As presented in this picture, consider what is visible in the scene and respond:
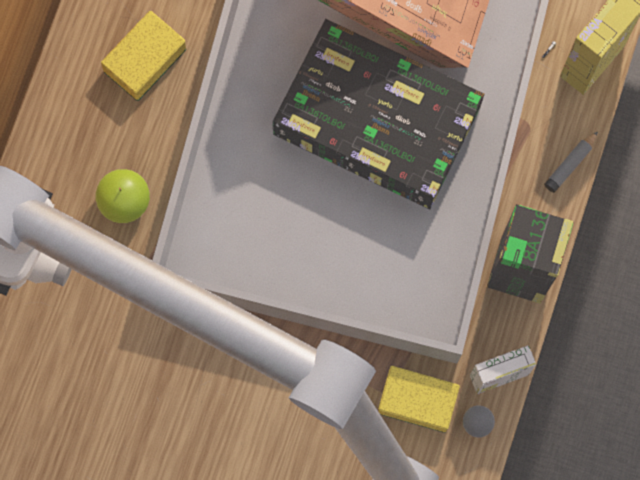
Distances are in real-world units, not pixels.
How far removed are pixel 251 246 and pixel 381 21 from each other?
0.333 m

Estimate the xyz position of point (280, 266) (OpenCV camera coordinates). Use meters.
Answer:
(-0.050, 0.034, 2.652)

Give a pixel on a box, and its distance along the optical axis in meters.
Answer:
[377,113], 2.627 meters

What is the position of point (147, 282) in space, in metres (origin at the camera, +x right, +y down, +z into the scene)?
(-0.171, 0.042, 2.056)

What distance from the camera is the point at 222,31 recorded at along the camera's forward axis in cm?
264.2

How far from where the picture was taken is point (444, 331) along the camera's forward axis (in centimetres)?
263.6

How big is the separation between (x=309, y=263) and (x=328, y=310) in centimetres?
6.6

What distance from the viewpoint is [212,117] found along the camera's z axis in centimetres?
269.2

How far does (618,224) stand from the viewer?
3348 millimetres

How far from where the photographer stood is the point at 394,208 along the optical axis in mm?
2669

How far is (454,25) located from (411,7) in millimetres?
75

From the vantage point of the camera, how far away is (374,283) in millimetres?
2648

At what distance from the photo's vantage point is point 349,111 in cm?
262.7

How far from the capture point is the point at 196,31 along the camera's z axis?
2.720 m

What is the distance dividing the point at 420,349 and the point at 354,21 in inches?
17.66
